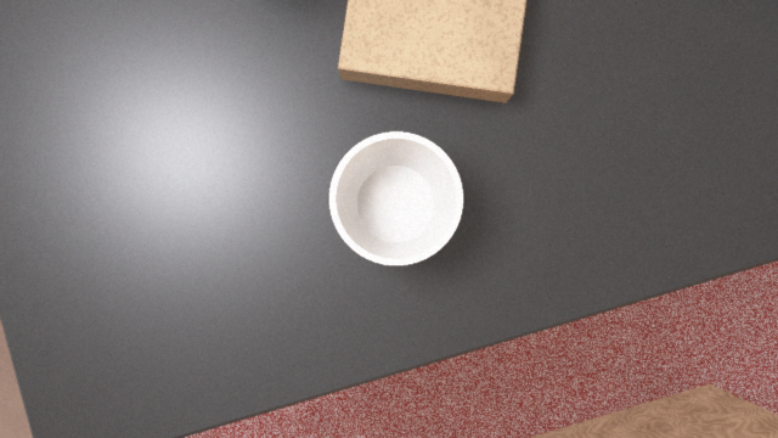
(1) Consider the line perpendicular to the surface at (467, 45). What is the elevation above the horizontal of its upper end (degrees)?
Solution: 90°
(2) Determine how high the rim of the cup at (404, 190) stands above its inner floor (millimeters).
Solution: 40mm
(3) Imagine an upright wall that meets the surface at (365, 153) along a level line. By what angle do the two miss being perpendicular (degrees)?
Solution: 80°
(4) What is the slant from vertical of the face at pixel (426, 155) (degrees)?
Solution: 10°
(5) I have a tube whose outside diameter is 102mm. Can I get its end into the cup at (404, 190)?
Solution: no
